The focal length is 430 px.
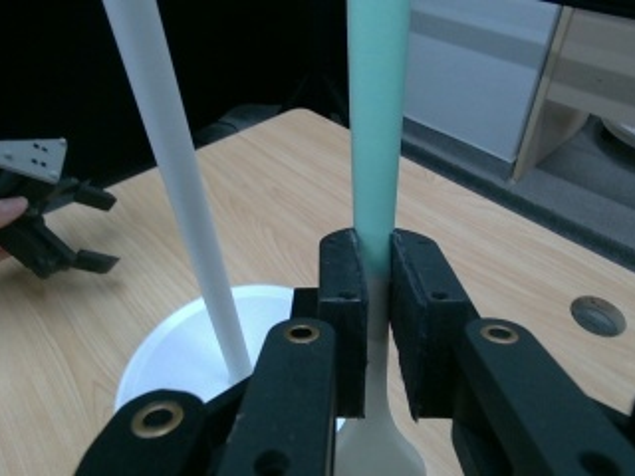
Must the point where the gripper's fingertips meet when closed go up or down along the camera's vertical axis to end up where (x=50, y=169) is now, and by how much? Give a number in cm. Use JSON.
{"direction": "up", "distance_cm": 6.7}

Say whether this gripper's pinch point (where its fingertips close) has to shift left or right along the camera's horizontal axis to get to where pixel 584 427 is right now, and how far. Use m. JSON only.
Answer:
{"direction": "right", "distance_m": 0.017}

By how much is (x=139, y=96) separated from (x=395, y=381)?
0.295m

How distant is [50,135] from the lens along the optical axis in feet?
4.524

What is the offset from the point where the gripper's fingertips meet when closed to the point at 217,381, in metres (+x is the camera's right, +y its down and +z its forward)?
(-0.097, 0.114, 0.252)

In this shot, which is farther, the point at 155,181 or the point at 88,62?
the point at 88,62

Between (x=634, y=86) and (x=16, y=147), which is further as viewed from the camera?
(x=634, y=86)

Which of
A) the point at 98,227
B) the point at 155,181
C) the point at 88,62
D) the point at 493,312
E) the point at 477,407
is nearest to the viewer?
the point at 477,407

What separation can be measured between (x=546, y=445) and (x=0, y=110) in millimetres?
1563

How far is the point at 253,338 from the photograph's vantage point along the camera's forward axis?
39.4cm

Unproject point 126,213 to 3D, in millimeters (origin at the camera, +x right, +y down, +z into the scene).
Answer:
(-243, -32, 559)

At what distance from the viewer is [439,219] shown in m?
0.523

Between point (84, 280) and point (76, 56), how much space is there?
113.0 cm

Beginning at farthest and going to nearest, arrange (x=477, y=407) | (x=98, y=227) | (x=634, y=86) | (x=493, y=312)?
(x=634, y=86), (x=98, y=227), (x=493, y=312), (x=477, y=407)

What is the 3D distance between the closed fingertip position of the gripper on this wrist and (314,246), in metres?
0.384

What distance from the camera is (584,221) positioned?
1.395m

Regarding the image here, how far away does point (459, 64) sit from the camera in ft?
4.930

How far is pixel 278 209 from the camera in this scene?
0.549 metres

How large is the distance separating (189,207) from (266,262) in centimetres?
25.4

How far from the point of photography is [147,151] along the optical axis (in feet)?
5.359

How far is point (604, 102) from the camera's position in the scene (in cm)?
124.2

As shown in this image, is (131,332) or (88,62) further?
(88,62)

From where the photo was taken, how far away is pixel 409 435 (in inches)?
13.15

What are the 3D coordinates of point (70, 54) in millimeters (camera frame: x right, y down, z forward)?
(-731, -545, 1303)

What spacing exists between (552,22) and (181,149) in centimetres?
138.3

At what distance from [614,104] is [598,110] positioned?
4.6cm

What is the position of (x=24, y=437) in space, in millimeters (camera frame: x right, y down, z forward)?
(-230, 157, 348)
